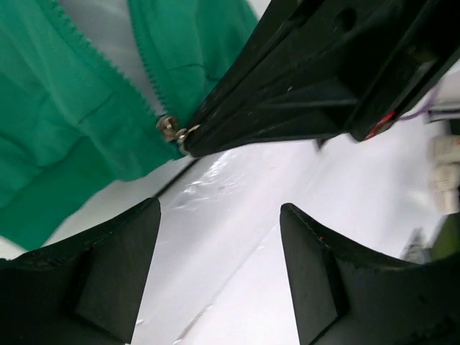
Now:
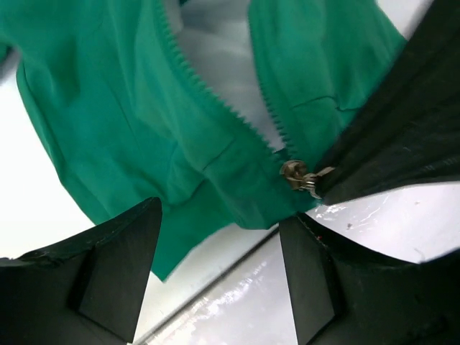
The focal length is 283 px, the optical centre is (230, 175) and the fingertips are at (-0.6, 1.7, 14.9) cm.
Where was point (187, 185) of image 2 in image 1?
[62, 143]
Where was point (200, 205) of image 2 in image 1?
[77, 165]
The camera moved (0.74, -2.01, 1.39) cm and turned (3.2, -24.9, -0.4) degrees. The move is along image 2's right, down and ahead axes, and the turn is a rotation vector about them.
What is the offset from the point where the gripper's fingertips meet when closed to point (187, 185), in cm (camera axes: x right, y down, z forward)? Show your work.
In image 1: (62, 143)
Lens distortion: small
Corrected for the turn = (62, 143) rotated by (-3.2, 24.9, 0.4) degrees = (202, 162)
Shift in y = 162 - 185 = -23 px
Pixels from centre = 162 - 175 = -13 px
Depth = (focal length · move down - pixels from centre · move ahead) / shift = (283 · (-2.01) - (-13) · 1.39) / (-23) = (-568.83 - (-18.07)) / (-23) = -550.76 / (-23) = 23.9 cm
Right of the camera = (x - centre x) · depth / focal length = (187 - 230) · 23.9 / 283 = -3.6 cm
Down from the camera = (y - centre y) · depth / focal length = (185 - 175) · 23.9 / 283 = 0.8 cm
From the fingertips = (right, down, depth) - fingertips = (-3.6, 0.8, 23.9) - (-0.6, 1.7, 14.9) = (-3.0, -0.9, 9.0) cm
Between the fingers? no
